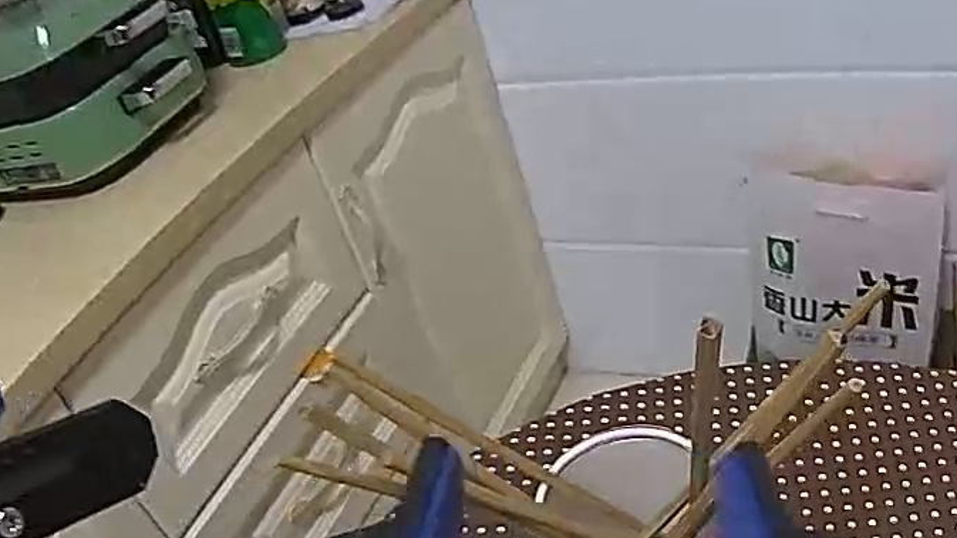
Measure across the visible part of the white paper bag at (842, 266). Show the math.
Actual span ≈ 24.0 cm
Edge pixels: (754, 262), (940, 272)
Span in pixels = √((940 - 754)² + (272 - 262)²) = 186 px
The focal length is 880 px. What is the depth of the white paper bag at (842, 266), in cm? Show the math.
Distance = focal length × actual span / span in pixels = 880 × 24.0 / 186 = 113.5 cm
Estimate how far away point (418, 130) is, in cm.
110.0
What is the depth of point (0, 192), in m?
0.887
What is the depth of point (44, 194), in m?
0.850
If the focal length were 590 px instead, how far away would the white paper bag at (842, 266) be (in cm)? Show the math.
Distance = focal length × actual span / span in pixels = 590 × 24.0 / 186 = 76.1 cm
